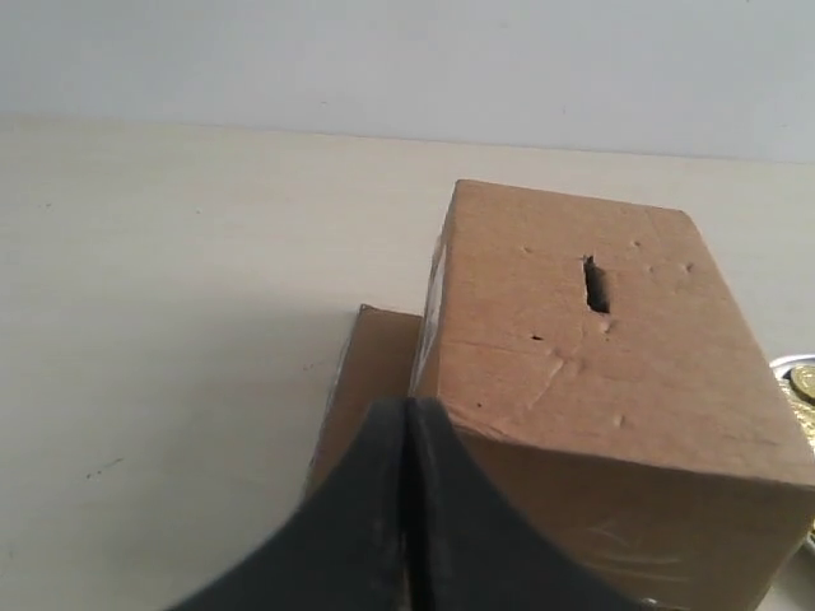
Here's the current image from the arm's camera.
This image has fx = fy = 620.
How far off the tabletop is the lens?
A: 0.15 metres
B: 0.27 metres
B: 0.27 metres
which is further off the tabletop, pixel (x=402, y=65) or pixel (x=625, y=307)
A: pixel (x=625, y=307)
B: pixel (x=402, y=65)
A: pixel (x=625, y=307)
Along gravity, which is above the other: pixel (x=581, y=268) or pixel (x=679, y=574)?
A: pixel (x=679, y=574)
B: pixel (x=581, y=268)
B: pixel (x=581, y=268)
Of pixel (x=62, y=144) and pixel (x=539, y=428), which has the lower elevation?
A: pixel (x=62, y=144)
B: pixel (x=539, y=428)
A: pixel (x=62, y=144)
